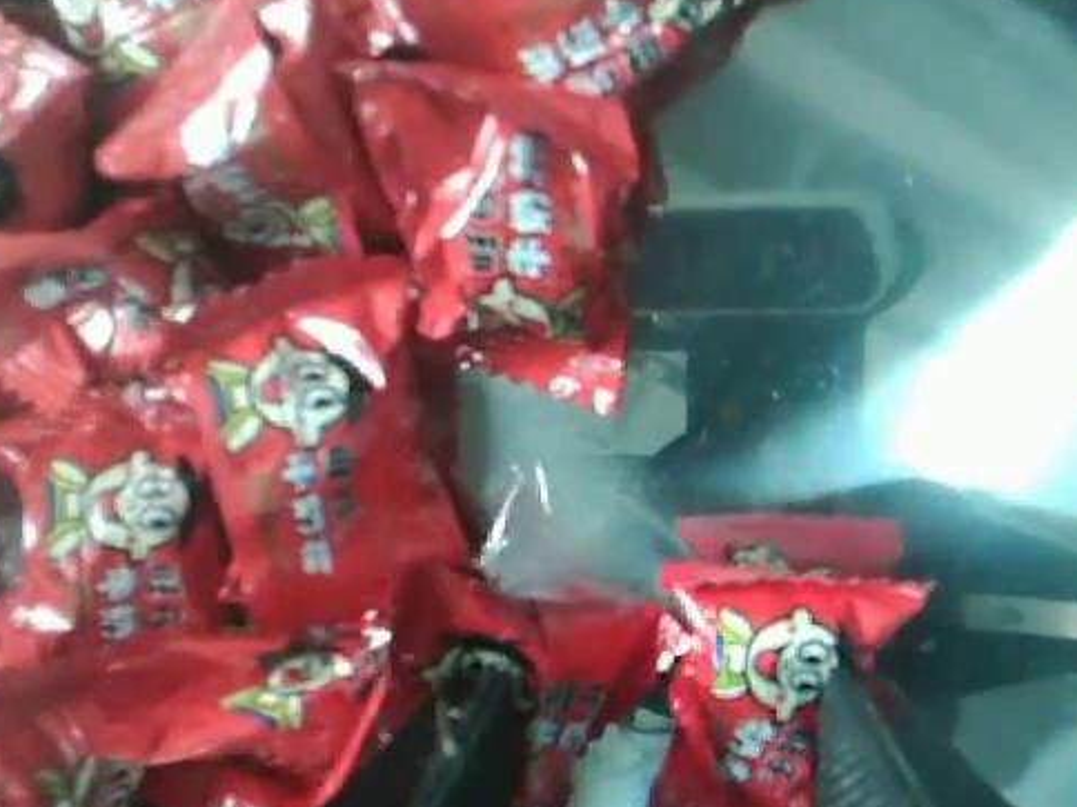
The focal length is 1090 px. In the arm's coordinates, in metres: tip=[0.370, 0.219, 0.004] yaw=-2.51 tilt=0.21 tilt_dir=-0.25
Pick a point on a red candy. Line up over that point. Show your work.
Red candy: at (25, 85)
Where the gripper would land: (673, 746)
Gap right in the picture ≈ -0.063 m
Gap up in the picture ≈ 0.067 m
Picture right, in the arm's axes = (cos(yaw), sin(yaw)) = (cos(-2.51), sin(-2.51)) = (-0.807, -0.590)
Picture up, in the arm's axes = (-sin(yaw), cos(yaw)) = (0.590, -0.807)
Move = gap right · picture right + gap up · picture up = -0.063 · (-0.807, -0.590) + 0.067 · (0.590, -0.807) = (0.090, -0.017) m
Target = tip + move = (0.370, 0.219) + (0.090, -0.017) = (0.460, 0.202) m
Distance to move = √(0.090² + (-0.017)²) = 0.092 m
Already lined up (within 0.02 m)? 0.092 ≥ 0.02, so no
